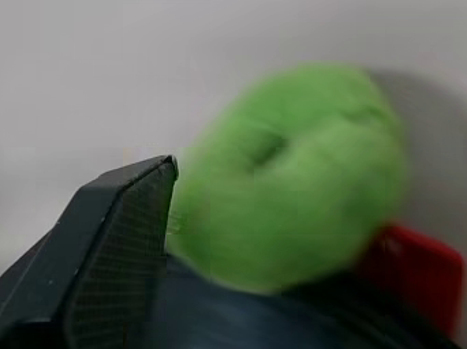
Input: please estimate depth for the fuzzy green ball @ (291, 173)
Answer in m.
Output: 0.105 m
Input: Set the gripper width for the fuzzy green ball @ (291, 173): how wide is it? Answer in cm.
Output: 5.6 cm
